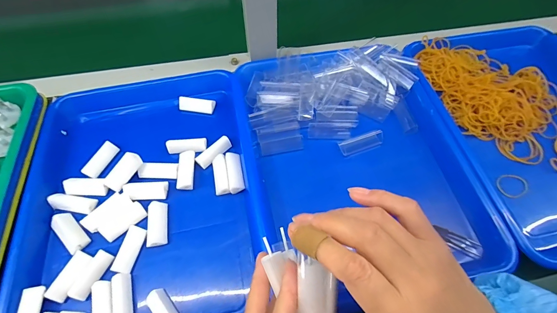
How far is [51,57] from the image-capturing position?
1064 mm

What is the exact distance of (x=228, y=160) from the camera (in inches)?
13.54

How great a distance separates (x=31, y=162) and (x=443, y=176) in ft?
1.579

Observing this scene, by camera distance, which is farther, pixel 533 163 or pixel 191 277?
pixel 533 163

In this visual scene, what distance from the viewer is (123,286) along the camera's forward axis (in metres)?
0.287

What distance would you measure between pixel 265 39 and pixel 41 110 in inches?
11.93

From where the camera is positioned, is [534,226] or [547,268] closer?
[547,268]

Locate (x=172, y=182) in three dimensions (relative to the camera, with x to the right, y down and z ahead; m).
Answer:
(-0.124, 0.031, 0.343)

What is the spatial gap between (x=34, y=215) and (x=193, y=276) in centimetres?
18.1

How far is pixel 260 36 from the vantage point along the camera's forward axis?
1.314 ft

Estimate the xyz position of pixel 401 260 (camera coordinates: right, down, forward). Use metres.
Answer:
(0.075, 0.063, 0.177)

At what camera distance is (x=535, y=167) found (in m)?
0.357

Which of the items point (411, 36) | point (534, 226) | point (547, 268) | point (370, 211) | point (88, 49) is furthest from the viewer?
point (88, 49)

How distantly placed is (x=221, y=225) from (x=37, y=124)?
0.264 m

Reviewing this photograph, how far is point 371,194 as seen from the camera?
0.211m

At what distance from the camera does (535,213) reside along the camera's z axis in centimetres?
33.2

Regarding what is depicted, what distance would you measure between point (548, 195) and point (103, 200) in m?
0.520

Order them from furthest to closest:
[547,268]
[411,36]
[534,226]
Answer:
1. [411,36]
2. [534,226]
3. [547,268]

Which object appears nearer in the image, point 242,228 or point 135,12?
point 242,228

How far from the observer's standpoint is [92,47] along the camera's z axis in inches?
43.66

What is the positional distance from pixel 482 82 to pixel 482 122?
2.43 inches

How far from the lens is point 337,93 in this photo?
39.2 centimetres

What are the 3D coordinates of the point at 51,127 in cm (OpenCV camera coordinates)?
(-28.2, -3.6, 36.5)
